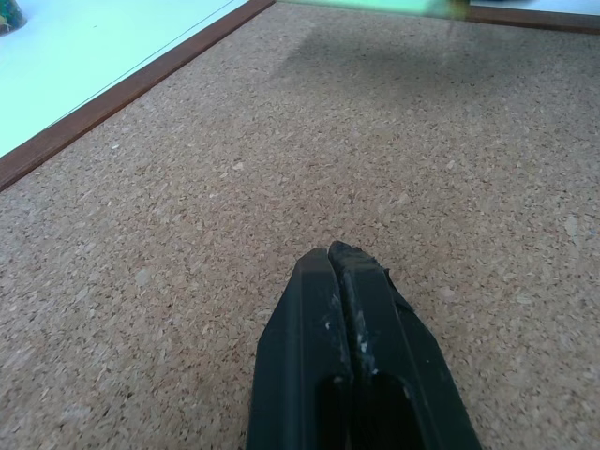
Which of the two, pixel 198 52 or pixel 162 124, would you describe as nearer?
pixel 162 124

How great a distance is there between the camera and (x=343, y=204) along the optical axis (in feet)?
0.40

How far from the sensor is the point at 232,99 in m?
0.17

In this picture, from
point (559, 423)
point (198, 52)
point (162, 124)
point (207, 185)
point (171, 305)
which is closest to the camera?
point (559, 423)

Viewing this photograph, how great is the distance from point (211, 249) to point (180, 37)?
0.703ft

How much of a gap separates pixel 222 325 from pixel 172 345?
14mm

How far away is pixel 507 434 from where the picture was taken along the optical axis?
7.6 cm

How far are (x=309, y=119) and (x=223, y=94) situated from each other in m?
0.05

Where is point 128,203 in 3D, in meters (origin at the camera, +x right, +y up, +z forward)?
(-0.062, 0.009, 0.132)

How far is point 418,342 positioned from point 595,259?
2.84 inches

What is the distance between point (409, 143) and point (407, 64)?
0.212ft

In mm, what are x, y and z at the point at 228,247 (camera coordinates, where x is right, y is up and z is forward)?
(-23, -6, 115)

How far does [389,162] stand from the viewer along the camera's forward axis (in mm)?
135

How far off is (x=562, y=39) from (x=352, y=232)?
16.8 cm

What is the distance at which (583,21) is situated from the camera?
0.19 meters

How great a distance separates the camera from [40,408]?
88 mm

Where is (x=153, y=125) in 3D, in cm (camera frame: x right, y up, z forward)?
(-6.7, 4.7, 16.4)

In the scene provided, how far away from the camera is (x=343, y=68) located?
183mm

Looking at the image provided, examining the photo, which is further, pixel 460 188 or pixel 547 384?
pixel 460 188

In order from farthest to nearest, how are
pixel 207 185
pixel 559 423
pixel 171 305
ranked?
pixel 207 185 → pixel 171 305 → pixel 559 423

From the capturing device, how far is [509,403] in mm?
80

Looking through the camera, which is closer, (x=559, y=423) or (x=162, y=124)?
(x=559, y=423)

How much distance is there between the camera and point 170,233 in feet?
0.40
